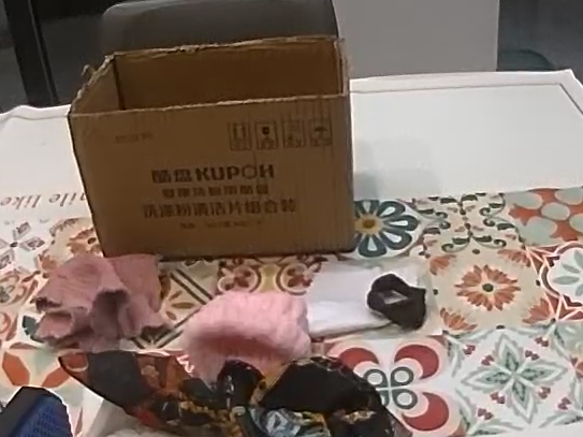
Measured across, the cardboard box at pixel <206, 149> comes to 22.6 cm.
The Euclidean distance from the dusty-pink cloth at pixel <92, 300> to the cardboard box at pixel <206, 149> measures 14.9 cm.
